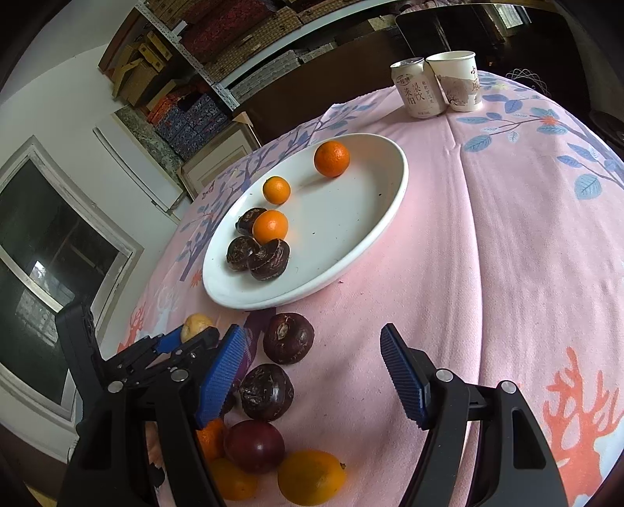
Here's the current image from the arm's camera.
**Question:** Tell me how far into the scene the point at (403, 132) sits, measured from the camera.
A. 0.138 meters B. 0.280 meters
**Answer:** B

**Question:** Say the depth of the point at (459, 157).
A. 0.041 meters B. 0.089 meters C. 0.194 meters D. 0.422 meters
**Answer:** C

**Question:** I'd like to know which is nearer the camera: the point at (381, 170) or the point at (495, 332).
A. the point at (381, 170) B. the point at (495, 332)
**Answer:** B

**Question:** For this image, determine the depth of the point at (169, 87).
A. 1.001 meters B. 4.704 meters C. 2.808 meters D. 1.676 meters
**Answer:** A

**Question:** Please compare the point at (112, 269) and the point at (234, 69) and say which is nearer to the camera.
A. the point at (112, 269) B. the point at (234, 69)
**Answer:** B

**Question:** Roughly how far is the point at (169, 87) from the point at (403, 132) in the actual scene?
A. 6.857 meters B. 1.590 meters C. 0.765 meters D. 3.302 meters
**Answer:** B

